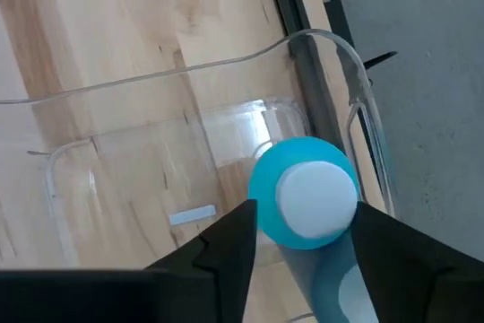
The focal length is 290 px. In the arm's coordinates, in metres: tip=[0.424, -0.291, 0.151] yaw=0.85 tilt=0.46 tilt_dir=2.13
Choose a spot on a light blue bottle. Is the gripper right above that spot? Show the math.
Light blue bottle: at (304, 192)
Where the gripper would land: (305, 212)
Offset right in the image: about -0.003 m
Offset up in the image: about 0.008 m
Image right, in the arm's axes = (cos(yaw), sin(yaw)) = (cos(0.85), sin(0.85)) = (0.660, 0.751)
Image up, in the arm's axes = (-sin(yaw), cos(yaw)) = (-0.751, 0.660)
Move = offset right * image right + offset up * image up = -0.003 * (0.660, 0.751) + 0.008 * (-0.751, 0.660) = (-0.008, 0.003) m
New position = tip + move = (0.424, -0.291) + (-0.008, 0.003) = (0.416, -0.288) m
Distance to move = sqrt((-0.008)^2 + 0.003^2) = 0.009 m
Lined up (within 0.02 m)? 0.009 < 0.02, so yes
